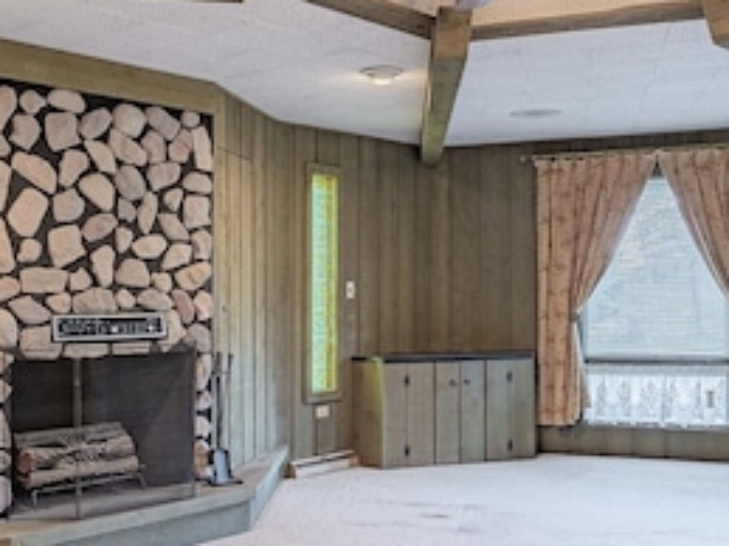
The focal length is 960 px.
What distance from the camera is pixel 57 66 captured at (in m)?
4.38

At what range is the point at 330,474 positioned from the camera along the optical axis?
643 centimetres

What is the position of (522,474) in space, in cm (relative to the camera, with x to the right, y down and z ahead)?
(103, 134, 648)

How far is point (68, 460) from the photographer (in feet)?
14.6

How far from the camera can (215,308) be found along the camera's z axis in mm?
5206

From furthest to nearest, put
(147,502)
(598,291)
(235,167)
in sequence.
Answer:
(598,291)
(235,167)
(147,502)

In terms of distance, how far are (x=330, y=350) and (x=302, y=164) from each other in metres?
1.30

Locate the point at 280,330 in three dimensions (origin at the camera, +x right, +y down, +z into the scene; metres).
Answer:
(-0.56, 0.38, 6.19)

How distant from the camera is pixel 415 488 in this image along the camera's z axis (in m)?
5.97

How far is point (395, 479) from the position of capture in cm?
623

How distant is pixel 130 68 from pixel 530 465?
3.90 metres

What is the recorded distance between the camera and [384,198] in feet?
23.7

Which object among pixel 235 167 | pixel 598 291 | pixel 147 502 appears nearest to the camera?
pixel 147 502

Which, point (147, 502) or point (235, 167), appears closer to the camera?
point (147, 502)

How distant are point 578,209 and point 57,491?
14.2ft

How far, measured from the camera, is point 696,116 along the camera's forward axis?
655 cm

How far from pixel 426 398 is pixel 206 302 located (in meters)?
2.24

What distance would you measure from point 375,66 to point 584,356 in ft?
10.6

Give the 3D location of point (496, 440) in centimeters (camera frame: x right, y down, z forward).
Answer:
(93, 121, 701)

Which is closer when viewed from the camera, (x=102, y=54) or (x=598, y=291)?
(x=102, y=54)

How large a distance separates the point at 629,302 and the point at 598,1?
10.8ft

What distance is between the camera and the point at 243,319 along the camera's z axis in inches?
222
